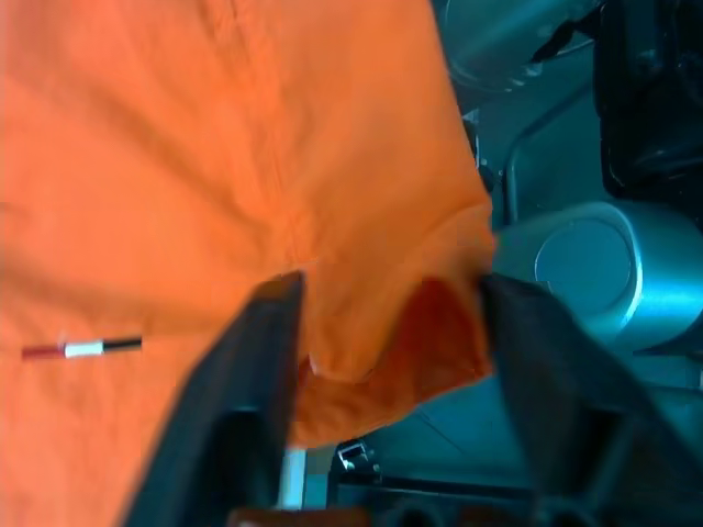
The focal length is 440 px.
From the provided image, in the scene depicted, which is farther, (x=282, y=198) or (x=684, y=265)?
(x=684, y=265)

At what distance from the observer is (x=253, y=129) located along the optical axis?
0.387 feet

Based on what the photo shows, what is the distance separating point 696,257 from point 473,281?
0.688 ft

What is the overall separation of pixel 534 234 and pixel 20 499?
0.928 ft

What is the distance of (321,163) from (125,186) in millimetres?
68

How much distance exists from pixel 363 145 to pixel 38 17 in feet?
0.41

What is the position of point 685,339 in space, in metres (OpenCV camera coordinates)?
(0.194, 0.043, 0.246)

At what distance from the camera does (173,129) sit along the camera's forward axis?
131mm

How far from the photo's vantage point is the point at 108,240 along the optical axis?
13.8 cm

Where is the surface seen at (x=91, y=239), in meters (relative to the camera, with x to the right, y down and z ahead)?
(-0.084, -0.008, 0.140)

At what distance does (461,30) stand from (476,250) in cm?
35.2

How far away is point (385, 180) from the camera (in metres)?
0.11

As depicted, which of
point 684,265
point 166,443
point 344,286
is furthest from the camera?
point 684,265

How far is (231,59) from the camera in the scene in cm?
12.5

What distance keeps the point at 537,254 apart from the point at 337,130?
205 mm

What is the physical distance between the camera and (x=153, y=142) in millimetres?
133

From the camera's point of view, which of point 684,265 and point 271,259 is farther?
point 684,265

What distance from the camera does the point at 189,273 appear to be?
4.90 inches

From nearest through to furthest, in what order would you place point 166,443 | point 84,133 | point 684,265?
point 166,443 → point 84,133 → point 684,265

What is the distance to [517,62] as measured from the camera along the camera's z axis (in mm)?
373

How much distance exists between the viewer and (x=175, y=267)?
0.416 ft

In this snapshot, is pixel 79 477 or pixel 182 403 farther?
pixel 79 477

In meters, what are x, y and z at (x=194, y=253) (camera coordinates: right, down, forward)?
(-0.044, -0.004, 0.123)
